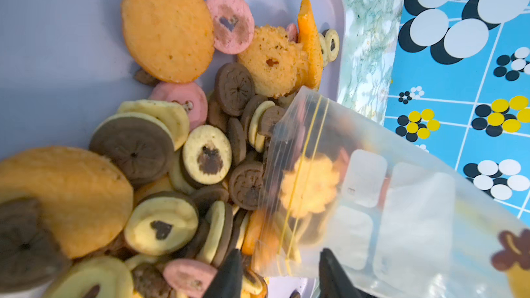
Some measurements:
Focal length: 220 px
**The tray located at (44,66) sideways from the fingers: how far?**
I'd say 8.5cm left.

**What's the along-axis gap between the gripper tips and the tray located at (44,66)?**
Roughly 2.1cm ahead of the tips.

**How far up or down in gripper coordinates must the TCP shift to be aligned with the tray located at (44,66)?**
Shift 7.3cm up.

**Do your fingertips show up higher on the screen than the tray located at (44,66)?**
No.

